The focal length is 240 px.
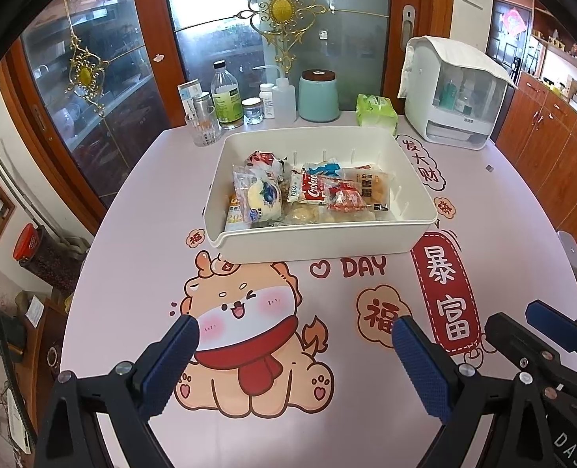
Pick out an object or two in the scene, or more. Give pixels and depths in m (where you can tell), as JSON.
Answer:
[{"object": "glass", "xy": [206, 129]}, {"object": "green tissue pack", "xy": [376, 110], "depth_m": 0.525}, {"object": "white bin", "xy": [326, 241], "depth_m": 0.310}, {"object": "teal canister", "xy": [319, 95], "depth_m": 0.544}, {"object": "white covered appliance", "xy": [456, 97], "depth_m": 0.431}]

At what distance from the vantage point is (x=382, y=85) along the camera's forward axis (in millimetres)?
610

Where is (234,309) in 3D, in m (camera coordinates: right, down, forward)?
(-0.074, 0.102, 0.314)

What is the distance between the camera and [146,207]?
45.9 centimetres

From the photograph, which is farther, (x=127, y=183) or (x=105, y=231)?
(x=127, y=183)

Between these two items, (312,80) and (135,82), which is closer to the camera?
(312,80)

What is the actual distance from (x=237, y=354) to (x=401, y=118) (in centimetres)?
74.6

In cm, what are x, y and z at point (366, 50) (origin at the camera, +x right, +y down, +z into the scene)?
(22.1, -53.9, 52.7)

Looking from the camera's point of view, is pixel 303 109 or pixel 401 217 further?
pixel 303 109

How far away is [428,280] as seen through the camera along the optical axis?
1.044ft

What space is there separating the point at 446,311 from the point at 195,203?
1.553 feet

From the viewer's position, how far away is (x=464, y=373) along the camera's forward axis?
5.7 centimetres

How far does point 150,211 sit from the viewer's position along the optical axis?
0.449m

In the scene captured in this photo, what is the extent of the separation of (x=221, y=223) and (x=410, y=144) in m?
0.498

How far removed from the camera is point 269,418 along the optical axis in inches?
8.83

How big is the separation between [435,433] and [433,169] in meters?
0.520

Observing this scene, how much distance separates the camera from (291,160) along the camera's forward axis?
1.568 ft

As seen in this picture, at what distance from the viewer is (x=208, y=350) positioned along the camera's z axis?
28.0 cm
